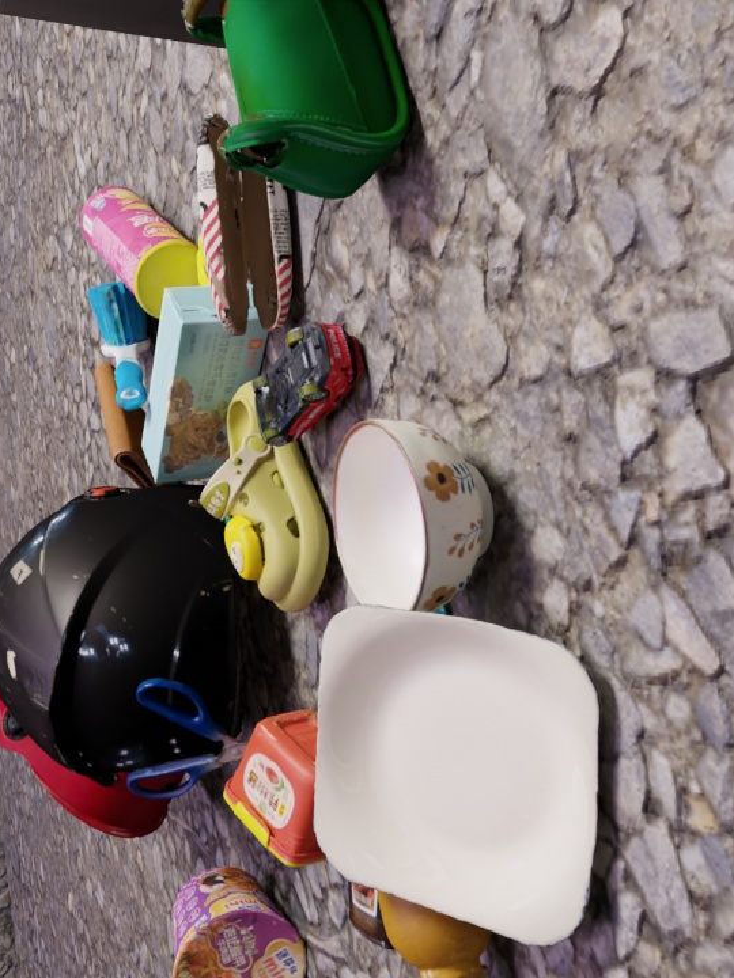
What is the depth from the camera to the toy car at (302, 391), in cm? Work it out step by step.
Opposite edges: (355, 337), (261, 432)
Physical size across the line of sight: about 9.1 cm
Size in pixels = sqrt((355 - 261)^2 + (432 - 337)^2) = 134 px
Focal length: about 1250 px
Depth = focal length * physical size / size in pixels = 1250 * 9.1 / 134 = 84.9 cm
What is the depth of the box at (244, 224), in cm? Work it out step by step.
Opposite edges: (221, 116), (235, 335)
Physical size across the line of sight: about 16.2 cm
Size in pixels = sqrt((235 - 221)^2 + (335 - 116)^2) = 219 px
Depth = focal length * physical size / size in pixels = 1250 * 16.2 / 219 = 92.5 cm
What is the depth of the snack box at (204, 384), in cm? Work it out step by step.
Opposite edges: (207, 287), (177, 481)
Physical size across the line of sight: about 16.1 cm
Size in pixels = sqrt((207 - 177)^2 + (481 - 287)^2) = 196 px
Depth = focal length * physical size / size in pixels = 1250 * 16.1 / 196 = 102.7 cm
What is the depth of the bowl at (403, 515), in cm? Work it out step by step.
Opposite edges: (412, 421), (412, 610)
Physical size across the line of sight: about 10.6 cm
Size in pixels = 610 - 421 = 189 px
Depth = focal length * physical size / size in pixels = 1250 * 10.6 / 189 = 70.1 cm
